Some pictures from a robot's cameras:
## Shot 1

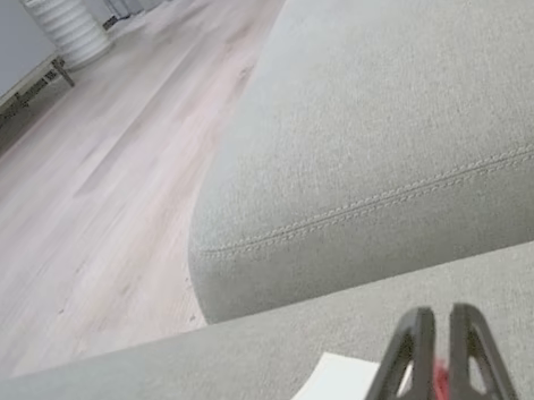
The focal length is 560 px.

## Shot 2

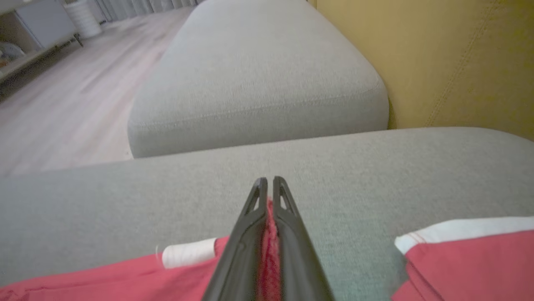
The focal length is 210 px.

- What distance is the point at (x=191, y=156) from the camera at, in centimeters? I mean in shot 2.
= 28
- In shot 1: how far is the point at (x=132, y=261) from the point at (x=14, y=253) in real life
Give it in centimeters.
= 54
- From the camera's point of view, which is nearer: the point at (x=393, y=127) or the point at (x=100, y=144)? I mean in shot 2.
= point at (x=393, y=127)
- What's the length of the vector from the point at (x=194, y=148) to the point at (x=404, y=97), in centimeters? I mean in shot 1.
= 127
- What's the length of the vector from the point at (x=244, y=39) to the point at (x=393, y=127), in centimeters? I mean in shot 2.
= 41
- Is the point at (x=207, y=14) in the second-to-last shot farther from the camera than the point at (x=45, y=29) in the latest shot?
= yes
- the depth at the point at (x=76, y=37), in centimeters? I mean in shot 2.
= 210
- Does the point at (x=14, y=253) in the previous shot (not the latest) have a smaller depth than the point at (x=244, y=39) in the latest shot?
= no
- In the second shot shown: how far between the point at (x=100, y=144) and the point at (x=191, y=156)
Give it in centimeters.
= 93
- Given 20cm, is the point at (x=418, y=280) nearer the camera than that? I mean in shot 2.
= yes
